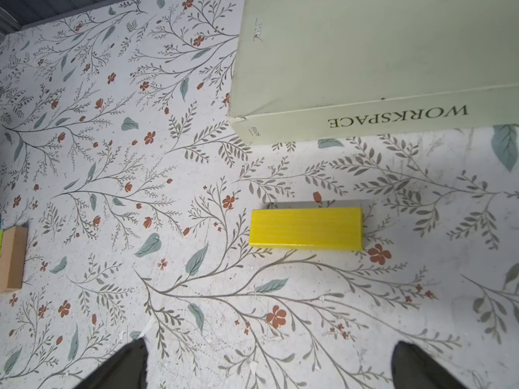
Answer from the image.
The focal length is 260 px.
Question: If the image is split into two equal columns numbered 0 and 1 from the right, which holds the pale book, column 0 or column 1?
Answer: column 0

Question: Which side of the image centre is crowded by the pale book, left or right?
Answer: right

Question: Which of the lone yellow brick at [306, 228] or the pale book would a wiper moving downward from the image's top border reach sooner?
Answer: the pale book

